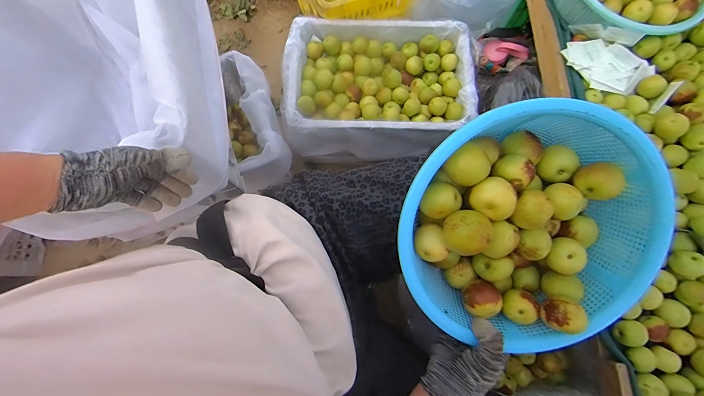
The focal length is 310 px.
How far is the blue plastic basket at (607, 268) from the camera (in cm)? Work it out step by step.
Opposite edges: (398, 224), (675, 224)
True size: about 30.8 cm
Size in the image = 675 - 398 = 277 px
Depth = focal length * true size / size in the image = 310 * 30.8 / 277 = 34.5 cm
